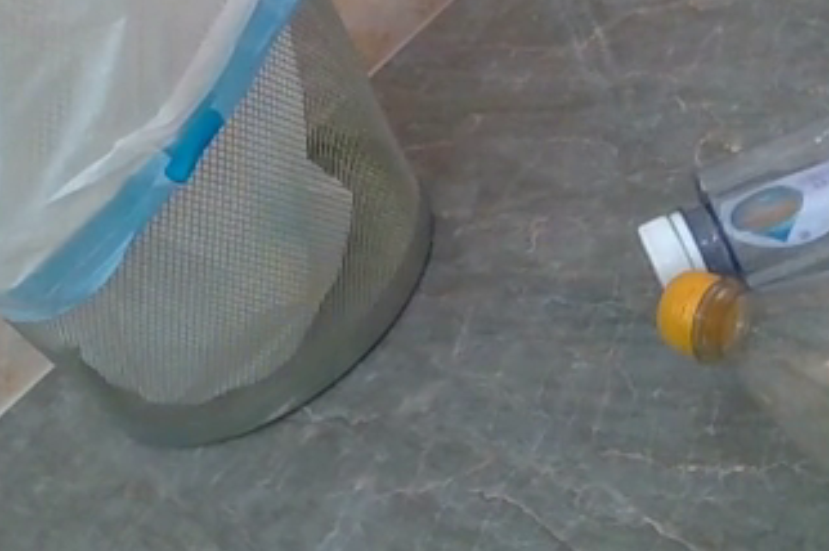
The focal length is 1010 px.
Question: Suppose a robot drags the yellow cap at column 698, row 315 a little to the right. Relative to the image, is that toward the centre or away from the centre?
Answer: away from the centre

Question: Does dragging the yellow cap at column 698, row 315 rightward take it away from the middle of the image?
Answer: yes

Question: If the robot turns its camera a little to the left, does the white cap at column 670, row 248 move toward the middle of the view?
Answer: no

